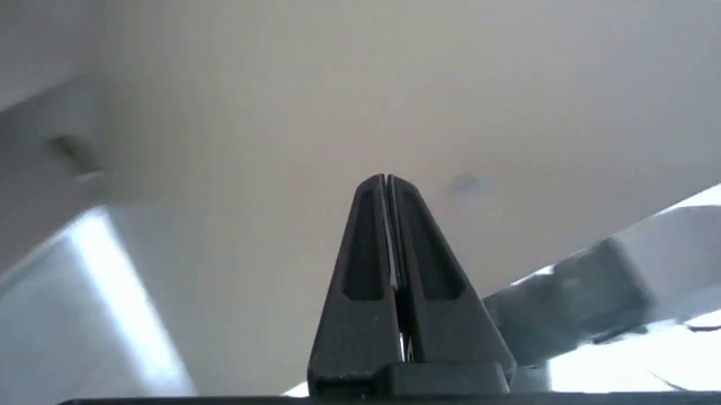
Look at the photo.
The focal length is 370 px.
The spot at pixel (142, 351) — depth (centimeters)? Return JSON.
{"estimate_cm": 62.1}

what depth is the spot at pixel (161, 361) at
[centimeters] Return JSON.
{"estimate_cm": 63.6}

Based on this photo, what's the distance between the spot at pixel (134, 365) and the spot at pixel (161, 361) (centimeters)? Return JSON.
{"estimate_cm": 4.2}

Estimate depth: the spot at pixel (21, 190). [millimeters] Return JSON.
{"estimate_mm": 528}

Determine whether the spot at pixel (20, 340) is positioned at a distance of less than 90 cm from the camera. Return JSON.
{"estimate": true}

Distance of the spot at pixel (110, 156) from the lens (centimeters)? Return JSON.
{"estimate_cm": 46.7}

